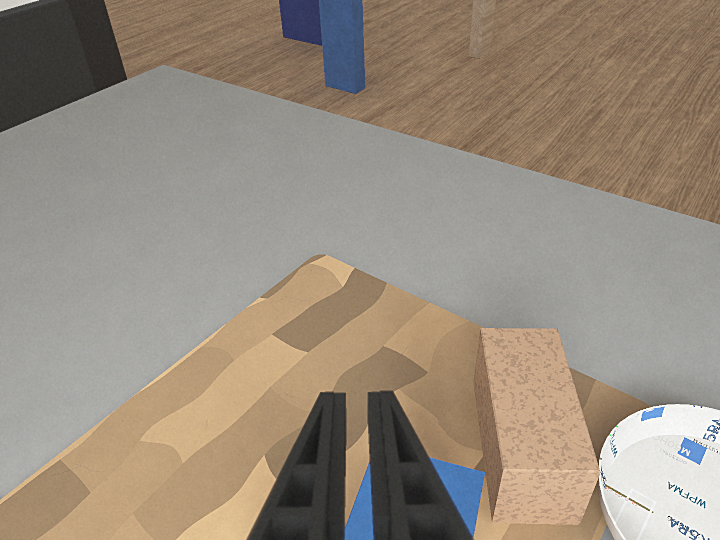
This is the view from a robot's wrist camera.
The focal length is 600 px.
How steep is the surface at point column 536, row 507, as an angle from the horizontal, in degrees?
90
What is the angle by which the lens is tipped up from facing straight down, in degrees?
50
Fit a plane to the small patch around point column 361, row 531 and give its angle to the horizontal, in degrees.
0
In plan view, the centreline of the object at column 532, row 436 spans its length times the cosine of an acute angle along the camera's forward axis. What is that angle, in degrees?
4
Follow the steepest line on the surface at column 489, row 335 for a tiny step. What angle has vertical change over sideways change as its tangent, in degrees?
0
